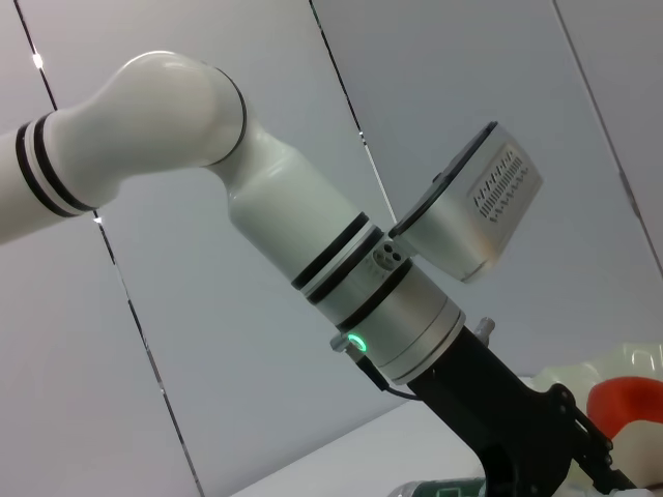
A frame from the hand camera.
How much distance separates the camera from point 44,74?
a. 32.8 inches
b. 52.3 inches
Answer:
a
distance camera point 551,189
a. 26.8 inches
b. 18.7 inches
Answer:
a
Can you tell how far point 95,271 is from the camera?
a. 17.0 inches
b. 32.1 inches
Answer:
b
